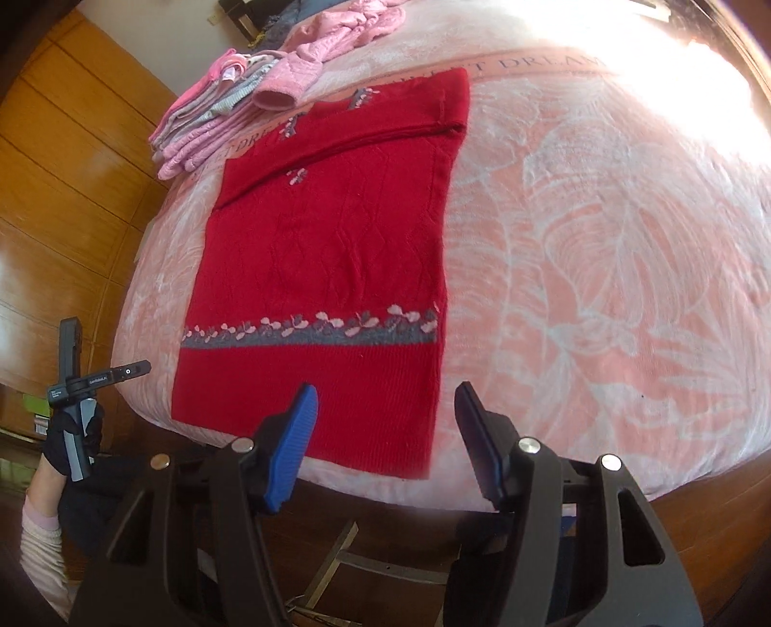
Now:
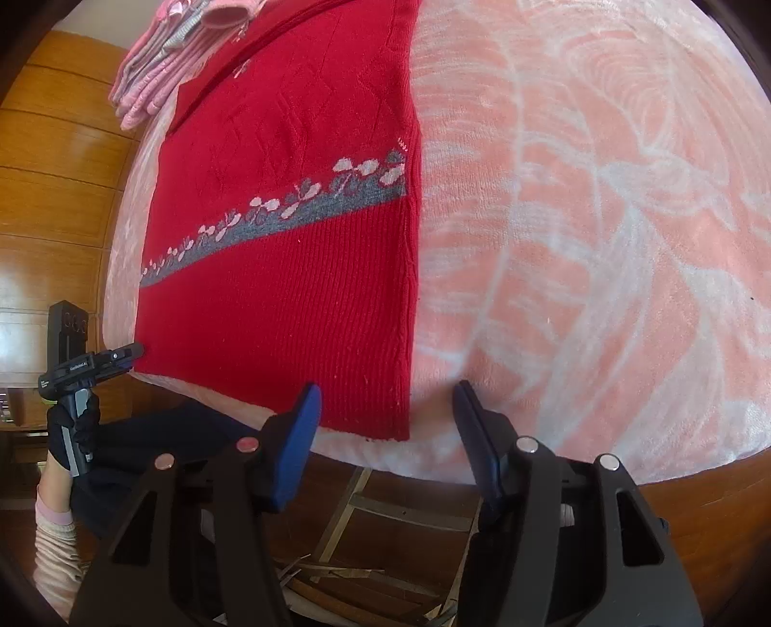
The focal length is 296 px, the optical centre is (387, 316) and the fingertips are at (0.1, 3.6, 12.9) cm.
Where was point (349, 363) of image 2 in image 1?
[395, 435]
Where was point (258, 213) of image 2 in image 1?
[325, 326]
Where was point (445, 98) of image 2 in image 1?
[464, 272]
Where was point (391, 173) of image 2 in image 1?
[428, 325]
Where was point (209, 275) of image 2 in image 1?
[274, 361]
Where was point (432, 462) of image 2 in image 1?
[441, 495]
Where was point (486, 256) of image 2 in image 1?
[478, 380]
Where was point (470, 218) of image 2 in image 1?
[471, 358]
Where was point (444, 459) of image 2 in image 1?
[449, 491]
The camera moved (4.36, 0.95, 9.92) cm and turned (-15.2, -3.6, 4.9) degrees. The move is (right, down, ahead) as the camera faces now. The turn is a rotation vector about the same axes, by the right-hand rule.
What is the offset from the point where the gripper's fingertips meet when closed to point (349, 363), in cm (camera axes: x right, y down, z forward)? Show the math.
In image 1: (395, 435)
Lens distortion: small
With the camera's turn undone = (395, 435) rotated by (15.2, 3.6, -4.9) degrees = (419, 349)
Parallax in x = 419 − 349 = 70 px
Pixels from centre = 419 − 387 = 32 px
Depth = (focal length × move right − pixels from centre × move ahead) / parallax = (296 × 4.36 − 32 × 9.92) / 70 = (1290.56 − 317.44) / 70 = 973.12 / 70 = 13.9 cm
Right of the camera = (x − centre x) × depth / focal length = (349 − 387) × 13.9 / 296 = -1.8 cm
Down from the camera = (y − centre y) × depth / focal length = (363 − 316) × 13.9 / 296 = 2.2 cm
Offset = (right, down, depth) − fingertips = (-1.8, 2.2, 13.9) − (0.1, 3.6, 12.9) = (-1.9, -1.4, 1.0) cm
Between the fingers? maybe
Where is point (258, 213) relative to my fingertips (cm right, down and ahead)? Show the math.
In image 1: (325, 326)
Lens distortion: too large to triangulate
Depth ≈ 18.1 cm
Right of the camera ≈ -8.9 cm
Down from the camera ≈ -7.1 cm
Offset = (right, down, depth) − fingertips = (-8.9, -7.1, 18.1) − (0.1, 3.6, 12.9) = (-9.0, -10.7, 5.2) cm
Between the fingers? no
